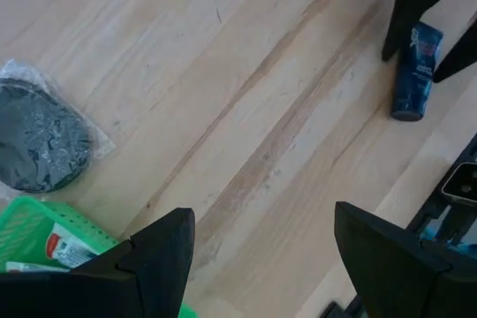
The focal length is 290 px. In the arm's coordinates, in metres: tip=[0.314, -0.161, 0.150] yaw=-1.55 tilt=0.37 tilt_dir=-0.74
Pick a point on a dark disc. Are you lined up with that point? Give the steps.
Dark disc: pixel (23, 131)
Spot straight below the gripper: (204, 168)
Offset right in the picture ≈ -0.143 m
Offset up in the picture ≈ 0.035 m
Picture right, in the arm's axes = (cos(yaw), sin(yaw)) = (cos(-1.55), sin(-1.55)) = (0.021, -1.000)
Picture up, in the arm's axes = (-sin(yaw), cos(yaw)) = (1.000, 0.021)
Move = offset right × picture right + offset up × picture up = -0.143 × (0.021, -1.000) + 0.035 × (1.000, 0.021) = (0.032, 0.144) m
Goal = tip + move = (0.314, -0.161) + (0.032, 0.144) = (0.346, -0.017) m
Distance to move = √(0.032² + 0.144²) = 0.148 m
Lined up (within 0.02 m)? 0.148 ≥ 0.02, so no
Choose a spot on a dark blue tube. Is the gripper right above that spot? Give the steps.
Dark blue tube: pixel (417, 58)
Spot straight below the gripper: (204, 168)
Offset right in the picture ≈ 0.206 m
Offset up in the picture ≈ 0.105 m
Picture right, in the arm's axes = (cos(yaw), sin(yaw)) = (cos(-1.55), sin(-1.55)) = (0.021, -1.000)
Picture up, in the arm's axes = (-sin(yaw), cos(yaw)) = (1.000, 0.021)
Move = offset right × picture right + offset up × picture up = 0.206 × (0.021, -1.000) + 0.105 × (1.000, 0.021) = (0.109, -0.204) m
Goal = tip + move = (0.314, -0.161) + (0.109, -0.204) = (0.423, -0.365) m
Distance to move = √(0.109² + (-0.204)²) = 0.231 m
Lined up (within 0.02 m)? 0.231 ≥ 0.02, so no
